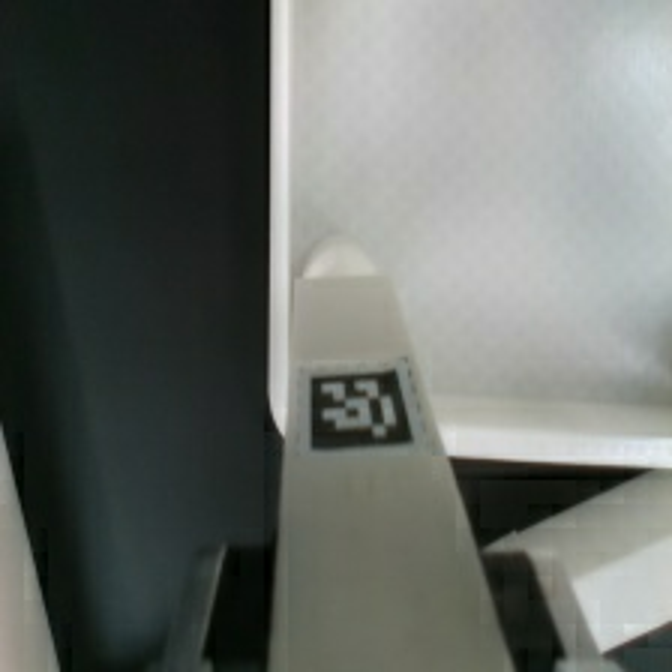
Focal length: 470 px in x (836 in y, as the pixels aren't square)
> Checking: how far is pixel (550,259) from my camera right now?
193 mm
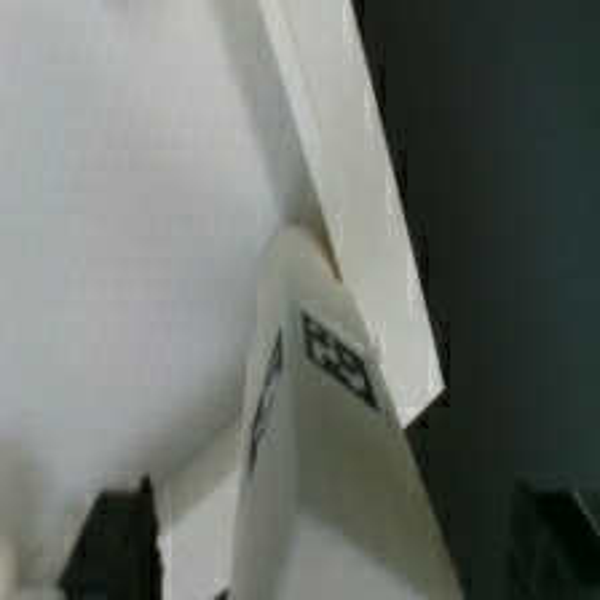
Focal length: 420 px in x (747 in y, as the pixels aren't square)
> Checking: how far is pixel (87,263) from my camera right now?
179 mm
